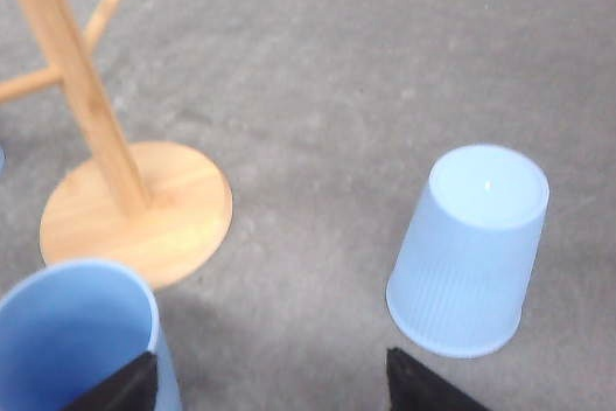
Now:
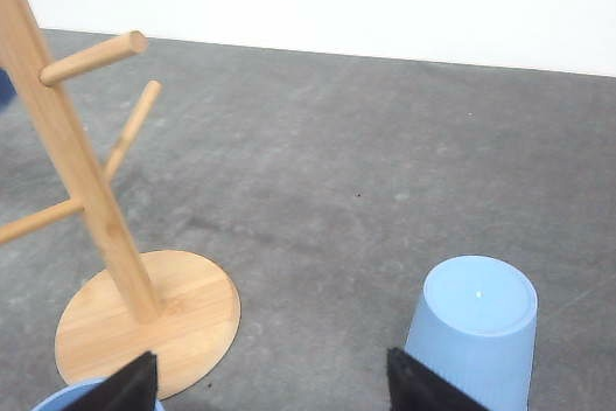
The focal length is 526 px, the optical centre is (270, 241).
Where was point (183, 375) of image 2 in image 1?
[174, 270]
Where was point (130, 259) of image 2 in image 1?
[116, 145]
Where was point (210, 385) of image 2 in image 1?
[200, 280]
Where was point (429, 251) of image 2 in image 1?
[433, 152]
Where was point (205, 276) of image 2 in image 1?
[197, 170]
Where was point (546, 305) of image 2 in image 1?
[550, 209]
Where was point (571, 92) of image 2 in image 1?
out of view
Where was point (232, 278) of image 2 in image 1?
[225, 173]
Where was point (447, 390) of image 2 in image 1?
on the gripper
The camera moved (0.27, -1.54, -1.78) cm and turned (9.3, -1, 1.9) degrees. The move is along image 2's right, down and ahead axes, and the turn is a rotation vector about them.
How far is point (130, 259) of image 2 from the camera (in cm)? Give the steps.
Same point in image 1: (116, 145)
Lens distortion: small
Without the rotation = (116, 145) rotated by (-9.3, 1, -1.9) degrees = (127, 237)
Shift in y = 237 − 259 = -22 px
Pixels from centre = 237 − 241 = -4 px
Depth = (focal length × move down − pixels from centre × move ahead) / shift = (526 × (-1.54) − (-4) × (-1.78)) / (-22) = (-810.04 − 7.12) / (-22) = -817.16 / (-22) = 37.1 cm
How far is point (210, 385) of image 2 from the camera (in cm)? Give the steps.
Same point in image 1: (200, 280)
Lens distortion: small
Without the rotation = (200, 280) rotated by (-9.3, 1, -1.9) degrees = (210, 370)
Shift in y = 370 − 385 = -15 px
Pixels from centre = 370 − 241 = 129 px
Depth = (focal length × move down − pixels from centre × move ahead) / shift = (526 × (-1.54) − 129 × (-1.78)) / (-15) = (-810.04 − (-229.62)) / (-15) = -580.42 / (-15) = 38.7 cm
